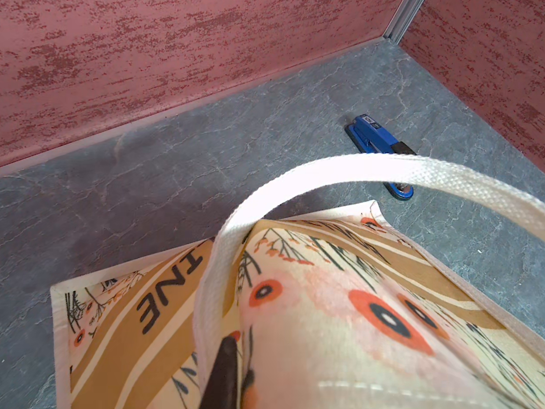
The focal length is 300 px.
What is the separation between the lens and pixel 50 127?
0.390m

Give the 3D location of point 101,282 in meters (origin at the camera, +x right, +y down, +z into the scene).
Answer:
(-0.202, 0.085, 0.340)

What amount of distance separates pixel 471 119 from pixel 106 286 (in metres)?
0.730

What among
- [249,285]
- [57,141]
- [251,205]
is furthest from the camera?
[57,141]

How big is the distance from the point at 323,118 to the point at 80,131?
0.411 metres

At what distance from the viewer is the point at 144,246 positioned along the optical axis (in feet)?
1.220

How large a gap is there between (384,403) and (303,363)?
0.017 m

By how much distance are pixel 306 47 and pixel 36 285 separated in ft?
1.949

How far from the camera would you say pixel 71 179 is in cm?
38.6

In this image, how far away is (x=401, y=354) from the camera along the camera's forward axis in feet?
0.264

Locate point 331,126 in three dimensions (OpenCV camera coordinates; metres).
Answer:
(0.105, -0.136, 0.551)

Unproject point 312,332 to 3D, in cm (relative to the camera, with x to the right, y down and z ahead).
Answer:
(1.0, 3.0, 7.9)

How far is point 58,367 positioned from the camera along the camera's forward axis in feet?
0.962

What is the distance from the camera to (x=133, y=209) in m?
0.390

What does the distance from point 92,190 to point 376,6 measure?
0.673 metres

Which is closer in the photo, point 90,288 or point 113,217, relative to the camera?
point 90,288

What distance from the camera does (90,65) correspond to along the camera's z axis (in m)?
0.356

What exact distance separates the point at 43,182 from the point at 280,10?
1.446 feet

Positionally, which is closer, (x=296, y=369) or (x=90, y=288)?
(x=296, y=369)

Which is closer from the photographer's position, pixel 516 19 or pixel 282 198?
pixel 282 198

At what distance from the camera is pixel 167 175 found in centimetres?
42.6

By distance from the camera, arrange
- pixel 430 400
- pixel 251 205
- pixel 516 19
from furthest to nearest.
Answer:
pixel 516 19, pixel 251 205, pixel 430 400

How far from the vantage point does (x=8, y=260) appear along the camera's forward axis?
0.325 meters
